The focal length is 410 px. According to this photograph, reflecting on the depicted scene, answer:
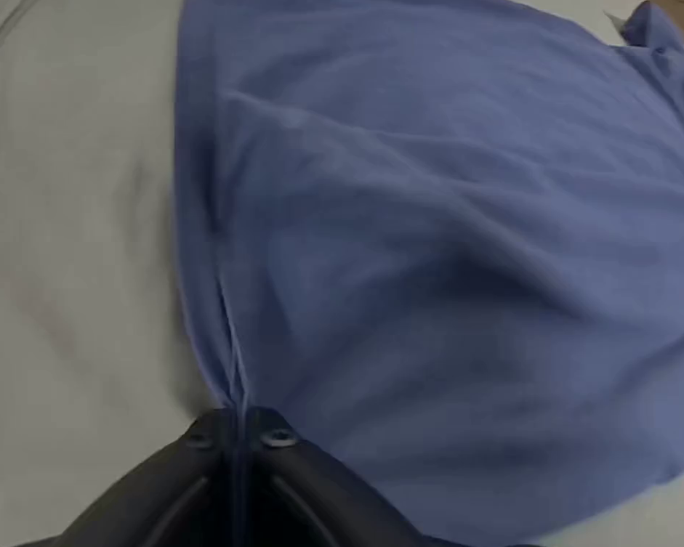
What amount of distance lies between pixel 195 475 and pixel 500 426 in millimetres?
117

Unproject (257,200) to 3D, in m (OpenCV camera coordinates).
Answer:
(-0.032, -0.029, 0.157)

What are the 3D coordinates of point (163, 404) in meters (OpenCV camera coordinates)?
(-0.053, 0.042, 0.115)

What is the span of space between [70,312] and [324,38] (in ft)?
0.619

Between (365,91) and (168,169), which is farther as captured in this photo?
(365,91)

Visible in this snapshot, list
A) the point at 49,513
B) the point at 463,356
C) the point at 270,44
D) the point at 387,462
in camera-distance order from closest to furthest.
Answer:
the point at 49,513 → the point at 387,462 → the point at 463,356 → the point at 270,44

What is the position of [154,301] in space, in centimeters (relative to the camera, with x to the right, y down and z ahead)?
(-6.1, 1.0, 12.7)

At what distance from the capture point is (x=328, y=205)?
0.538ft

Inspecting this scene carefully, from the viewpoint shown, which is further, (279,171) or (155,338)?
(279,171)

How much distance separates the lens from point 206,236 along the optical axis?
0.479 feet

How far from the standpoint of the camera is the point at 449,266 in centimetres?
16.9

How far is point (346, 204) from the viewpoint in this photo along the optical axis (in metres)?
0.166

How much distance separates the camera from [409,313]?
158mm

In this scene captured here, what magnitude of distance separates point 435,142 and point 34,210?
0.181 metres

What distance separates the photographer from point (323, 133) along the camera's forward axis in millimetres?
175

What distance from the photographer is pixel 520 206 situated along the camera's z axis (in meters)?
0.192

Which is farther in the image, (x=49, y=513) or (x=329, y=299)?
(x=329, y=299)

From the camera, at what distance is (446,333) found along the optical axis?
158mm

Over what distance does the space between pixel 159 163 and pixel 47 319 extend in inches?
2.94

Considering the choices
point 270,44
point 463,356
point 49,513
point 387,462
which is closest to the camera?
point 49,513

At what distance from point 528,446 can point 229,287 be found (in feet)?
0.430

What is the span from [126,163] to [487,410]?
0.556 feet

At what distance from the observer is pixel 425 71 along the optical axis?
21.4 centimetres
